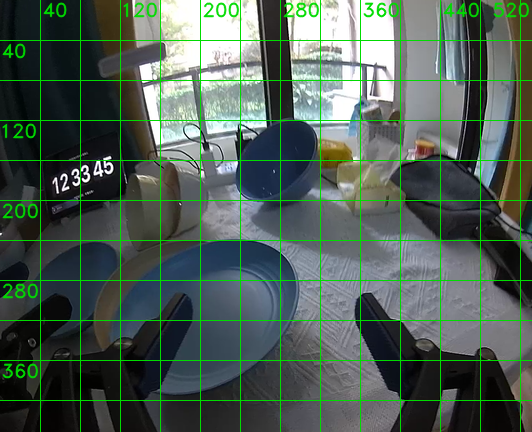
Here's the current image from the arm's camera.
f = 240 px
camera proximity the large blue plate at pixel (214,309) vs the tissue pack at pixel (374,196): large blue plate
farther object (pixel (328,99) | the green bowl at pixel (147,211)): pixel (328,99)
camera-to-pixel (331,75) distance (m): 1.888
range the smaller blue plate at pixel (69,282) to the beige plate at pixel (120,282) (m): 0.140
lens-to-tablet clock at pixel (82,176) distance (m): 0.473
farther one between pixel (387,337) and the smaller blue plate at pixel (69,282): smaller blue plate at pixel (69,282)
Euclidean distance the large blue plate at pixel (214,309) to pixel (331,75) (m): 2.264
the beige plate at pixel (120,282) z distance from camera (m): 0.255
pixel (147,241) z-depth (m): 0.321
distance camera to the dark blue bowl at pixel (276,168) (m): 0.471
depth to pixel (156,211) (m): 0.312
